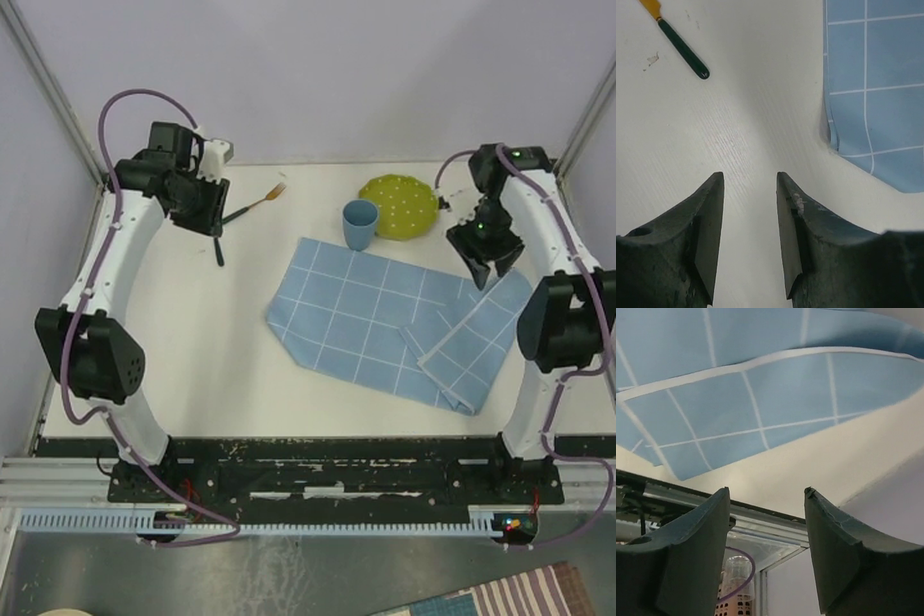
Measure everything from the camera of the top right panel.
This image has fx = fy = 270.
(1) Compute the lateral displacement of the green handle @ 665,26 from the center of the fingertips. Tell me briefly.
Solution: 9.7 cm left.
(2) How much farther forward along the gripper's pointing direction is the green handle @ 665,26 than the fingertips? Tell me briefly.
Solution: Approx. 22.3 cm.
